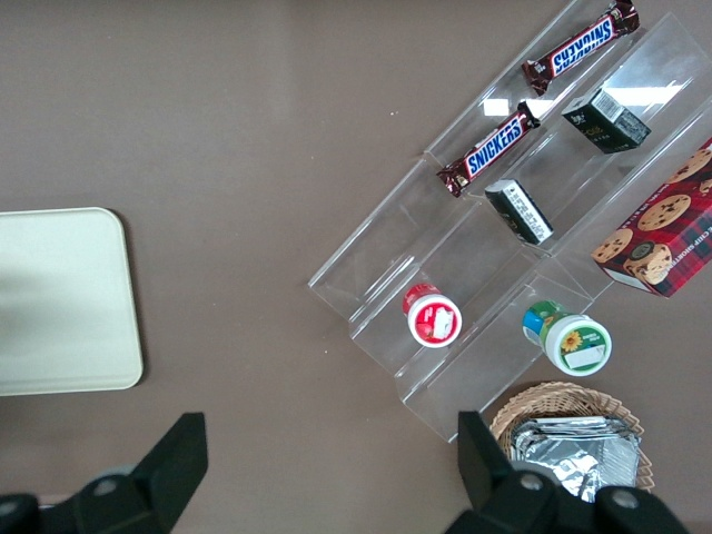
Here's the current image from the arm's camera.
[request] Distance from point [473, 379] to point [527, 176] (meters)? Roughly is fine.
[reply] 0.27 meters.
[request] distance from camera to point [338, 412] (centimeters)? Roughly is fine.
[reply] 63 centimeters.
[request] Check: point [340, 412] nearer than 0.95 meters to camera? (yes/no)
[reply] Yes.
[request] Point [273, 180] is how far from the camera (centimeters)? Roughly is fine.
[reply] 58 centimeters.
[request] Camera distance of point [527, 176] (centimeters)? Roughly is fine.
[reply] 57 centimeters.
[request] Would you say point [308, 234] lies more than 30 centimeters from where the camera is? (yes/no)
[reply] Yes.
